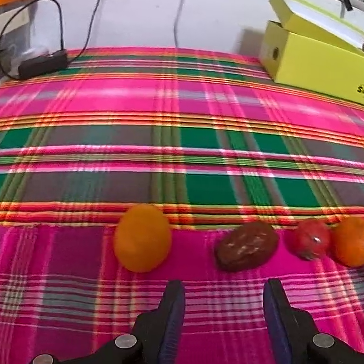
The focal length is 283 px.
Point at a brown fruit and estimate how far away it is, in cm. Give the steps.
Position in the image: (247, 246)
Opposite edges: (215, 261), (277, 233)
Span in pixels = √((277 - 215)² + (261 - 233)²) = 68 px
True span ≈ 4.2 cm
Distance from the camera = focal length · true span / span in pixels = 283 · 4.2 / 68 = 17.5 cm
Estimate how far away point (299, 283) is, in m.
0.173
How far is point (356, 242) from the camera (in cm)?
17.2
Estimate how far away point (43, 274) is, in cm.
14.3
